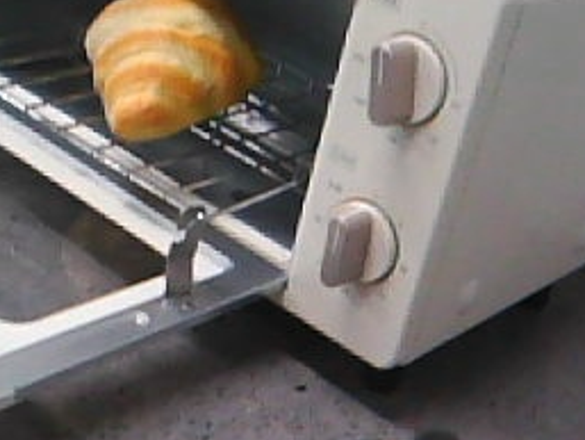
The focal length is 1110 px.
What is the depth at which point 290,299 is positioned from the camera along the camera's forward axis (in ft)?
1.631

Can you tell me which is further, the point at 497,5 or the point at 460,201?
the point at 460,201

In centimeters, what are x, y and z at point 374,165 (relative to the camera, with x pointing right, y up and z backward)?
(3.3, 2.2, -45.1)

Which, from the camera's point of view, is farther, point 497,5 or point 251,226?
point 251,226

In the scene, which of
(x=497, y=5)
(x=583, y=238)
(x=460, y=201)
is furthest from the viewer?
(x=583, y=238)

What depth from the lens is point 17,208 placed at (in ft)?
1.910

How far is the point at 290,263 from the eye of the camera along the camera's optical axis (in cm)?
49.7

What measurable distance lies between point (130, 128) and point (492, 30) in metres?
0.178

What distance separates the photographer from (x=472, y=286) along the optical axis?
0.492 m

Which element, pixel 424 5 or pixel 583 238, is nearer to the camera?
pixel 424 5

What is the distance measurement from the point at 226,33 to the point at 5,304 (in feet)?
0.523

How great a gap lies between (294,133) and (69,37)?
154mm

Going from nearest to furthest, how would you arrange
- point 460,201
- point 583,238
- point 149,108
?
point 460,201 → point 149,108 → point 583,238

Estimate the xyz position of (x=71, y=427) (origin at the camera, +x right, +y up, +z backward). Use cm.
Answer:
(-8.4, -8.0, -44.2)

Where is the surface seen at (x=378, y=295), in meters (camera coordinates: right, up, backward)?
(0.036, -0.032, -0.466)

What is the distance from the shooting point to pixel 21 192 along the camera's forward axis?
0.598 metres

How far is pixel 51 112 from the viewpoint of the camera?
60.4 cm

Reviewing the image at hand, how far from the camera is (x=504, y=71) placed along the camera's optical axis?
16.52 inches

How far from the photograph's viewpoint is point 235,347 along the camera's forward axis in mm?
514

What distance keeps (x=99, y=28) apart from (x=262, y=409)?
20.2 centimetres

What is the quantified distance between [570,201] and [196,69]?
0.191 meters

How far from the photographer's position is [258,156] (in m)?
0.623

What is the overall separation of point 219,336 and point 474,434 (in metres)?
0.125
